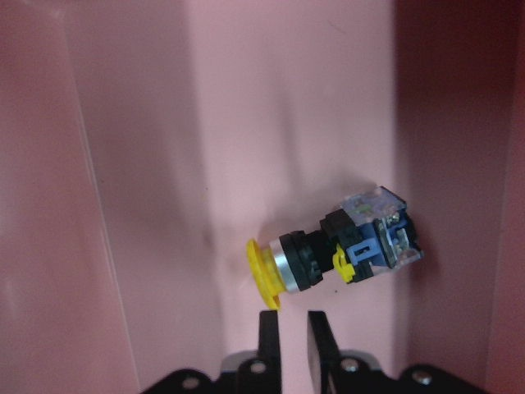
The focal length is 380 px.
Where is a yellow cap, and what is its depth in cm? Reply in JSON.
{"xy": [263, 266], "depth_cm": 18.1}
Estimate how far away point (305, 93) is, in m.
0.19
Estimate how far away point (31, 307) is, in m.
0.15
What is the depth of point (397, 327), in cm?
22.7
